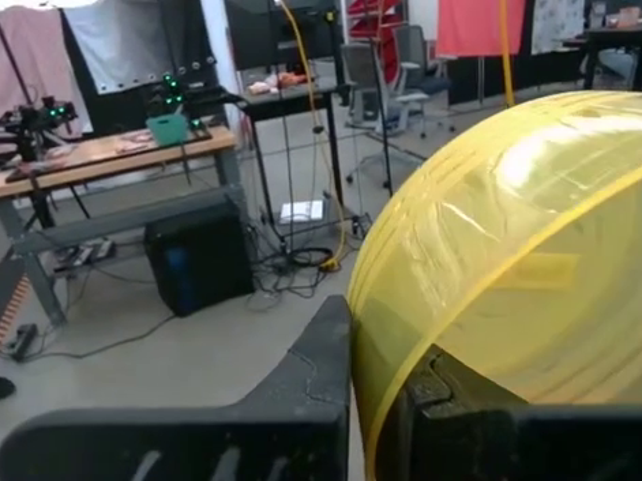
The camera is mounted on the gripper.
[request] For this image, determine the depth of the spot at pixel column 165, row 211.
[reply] around 227.6 centimetres
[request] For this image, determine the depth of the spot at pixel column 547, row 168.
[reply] around 7.8 centimetres
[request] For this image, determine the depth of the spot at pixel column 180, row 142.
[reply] around 230.7 centimetres
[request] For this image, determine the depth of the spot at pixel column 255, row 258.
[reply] around 251.0 centimetres
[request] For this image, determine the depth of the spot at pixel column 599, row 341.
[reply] around 13.7 centimetres
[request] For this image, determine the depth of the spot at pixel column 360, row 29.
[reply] around 549.3 centimetres
